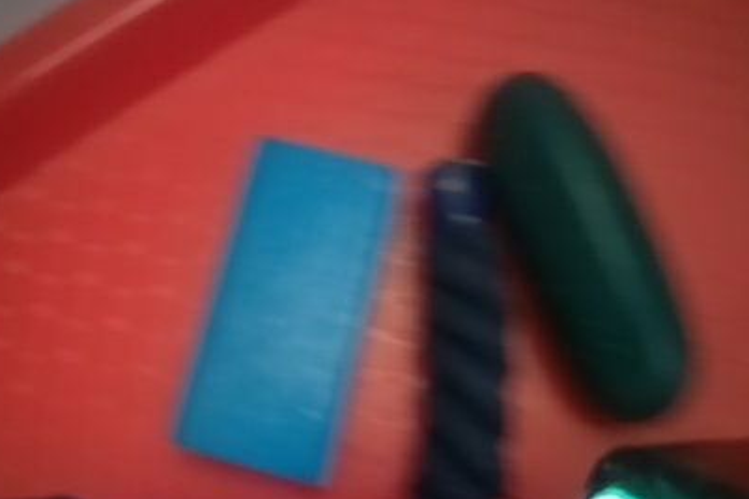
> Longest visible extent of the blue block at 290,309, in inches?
Probably 2.4in.
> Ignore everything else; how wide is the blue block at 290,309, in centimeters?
I'd estimate 2.9cm.
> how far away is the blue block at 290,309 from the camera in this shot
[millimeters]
Around 115mm.
